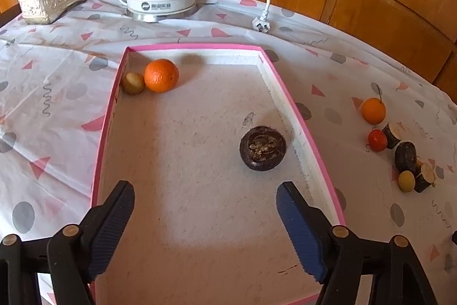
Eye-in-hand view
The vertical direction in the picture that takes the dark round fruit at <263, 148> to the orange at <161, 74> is up.
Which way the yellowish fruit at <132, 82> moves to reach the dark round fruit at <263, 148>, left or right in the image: right.
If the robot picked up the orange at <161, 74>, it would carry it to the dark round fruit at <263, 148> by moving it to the right in the frame.
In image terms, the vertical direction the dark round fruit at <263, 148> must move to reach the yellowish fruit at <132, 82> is up.
